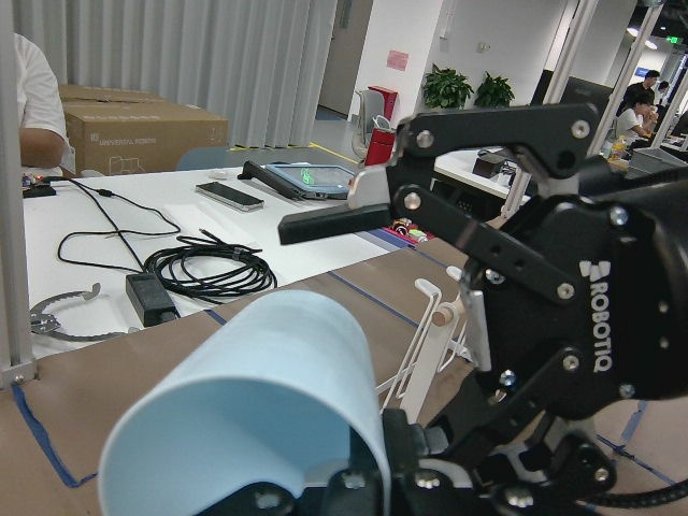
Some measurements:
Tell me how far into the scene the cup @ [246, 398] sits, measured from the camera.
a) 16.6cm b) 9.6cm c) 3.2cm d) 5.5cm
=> a) 16.6cm
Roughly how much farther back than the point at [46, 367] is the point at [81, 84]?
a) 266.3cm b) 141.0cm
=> a) 266.3cm
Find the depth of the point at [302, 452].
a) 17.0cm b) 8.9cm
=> a) 17.0cm
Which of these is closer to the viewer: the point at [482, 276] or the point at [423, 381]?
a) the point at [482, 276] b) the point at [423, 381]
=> a) the point at [482, 276]
